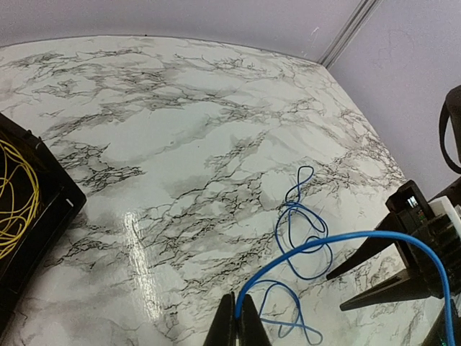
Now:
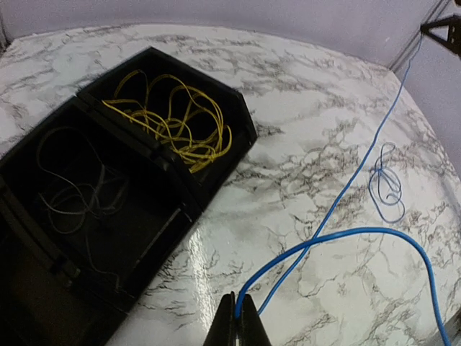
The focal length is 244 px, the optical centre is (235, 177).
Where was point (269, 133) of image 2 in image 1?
[122, 178]
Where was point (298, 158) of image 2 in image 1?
[160, 210]
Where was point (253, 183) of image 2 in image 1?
[91, 257]
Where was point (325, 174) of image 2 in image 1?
[203, 228]
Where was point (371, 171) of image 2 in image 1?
[281, 209]
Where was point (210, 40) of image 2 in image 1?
[80, 54]
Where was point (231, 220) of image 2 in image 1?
[63, 313]
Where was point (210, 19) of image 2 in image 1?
[90, 27]
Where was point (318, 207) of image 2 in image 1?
[188, 282]
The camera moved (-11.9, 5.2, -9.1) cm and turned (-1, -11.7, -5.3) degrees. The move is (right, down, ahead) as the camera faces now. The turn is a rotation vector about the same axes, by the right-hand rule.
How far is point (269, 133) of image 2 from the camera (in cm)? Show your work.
In image 1: (122, 178)
Lens distortion: too large to triangulate
Depth by eye ≈ 35.0 cm
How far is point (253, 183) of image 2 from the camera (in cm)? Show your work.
In image 1: (91, 257)
Lens distortion: too large to triangulate
Depth by eye ≈ 30.1 cm
